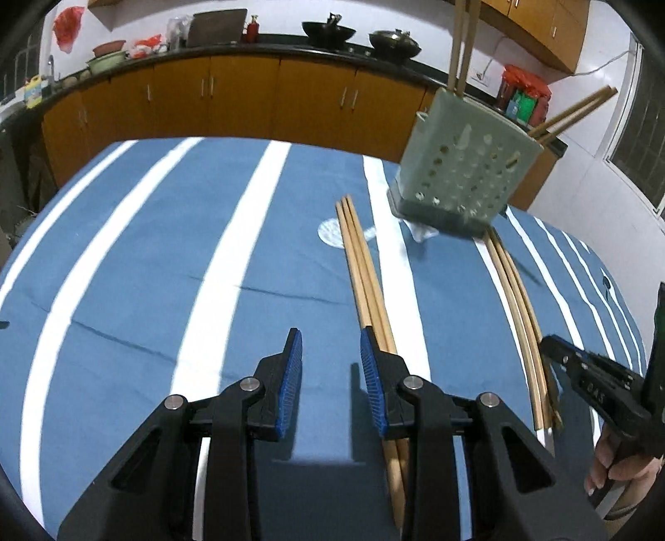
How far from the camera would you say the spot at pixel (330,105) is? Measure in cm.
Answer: 116.0 centimetres.
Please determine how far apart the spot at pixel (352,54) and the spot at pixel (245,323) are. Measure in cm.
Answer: 150.9 centimetres.
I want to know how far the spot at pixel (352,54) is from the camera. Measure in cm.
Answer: 103.4 centimetres.
